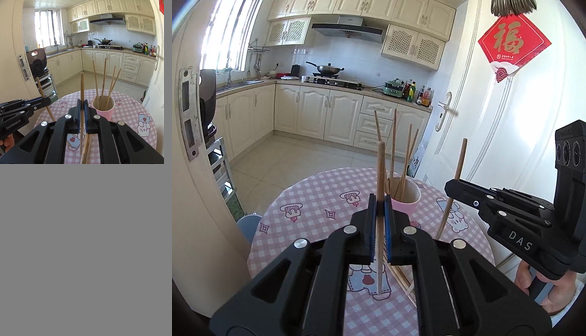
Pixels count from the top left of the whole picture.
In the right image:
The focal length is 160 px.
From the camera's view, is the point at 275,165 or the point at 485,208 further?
the point at 275,165

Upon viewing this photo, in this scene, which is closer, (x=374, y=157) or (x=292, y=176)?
(x=292, y=176)

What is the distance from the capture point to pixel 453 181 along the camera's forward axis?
144 millimetres

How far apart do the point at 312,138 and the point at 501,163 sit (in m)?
2.048

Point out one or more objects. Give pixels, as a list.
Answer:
- red paper door charm (514, 44)

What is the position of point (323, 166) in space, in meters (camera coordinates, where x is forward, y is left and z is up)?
(1.615, 0.593, -0.076)

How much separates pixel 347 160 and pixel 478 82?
1.558 m

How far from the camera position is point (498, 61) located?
16.93 inches

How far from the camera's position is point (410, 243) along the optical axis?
72 mm

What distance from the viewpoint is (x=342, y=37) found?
175.3 centimetres

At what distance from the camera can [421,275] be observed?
4.9 cm

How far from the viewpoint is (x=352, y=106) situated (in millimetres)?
1776

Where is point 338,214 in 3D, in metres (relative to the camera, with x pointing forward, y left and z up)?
(0.334, 0.094, -0.123)

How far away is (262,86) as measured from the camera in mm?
1332

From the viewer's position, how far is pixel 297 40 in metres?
1.520

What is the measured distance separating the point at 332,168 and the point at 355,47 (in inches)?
67.39

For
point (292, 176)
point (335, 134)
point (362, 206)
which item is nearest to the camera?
point (362, 206)

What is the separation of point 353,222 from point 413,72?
2369 mm
